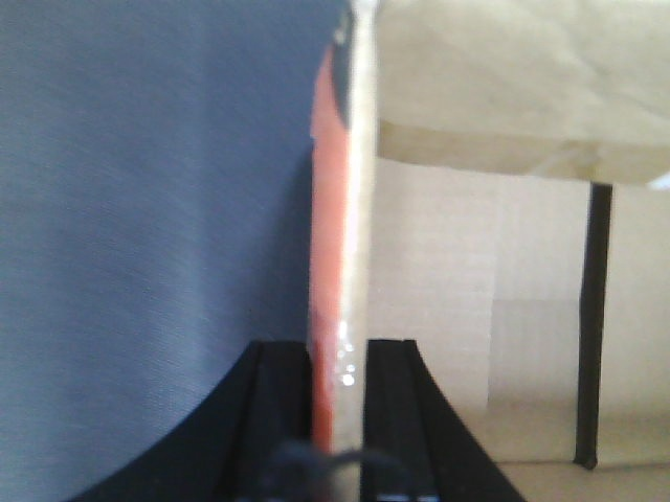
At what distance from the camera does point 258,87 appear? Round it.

about 25 cm

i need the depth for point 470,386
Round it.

about 27 cm

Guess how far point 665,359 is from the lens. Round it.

about 28 cm

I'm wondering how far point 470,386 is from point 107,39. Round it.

about 25 cm

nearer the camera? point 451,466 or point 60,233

point 451,466

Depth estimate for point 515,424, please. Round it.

about 28 cm

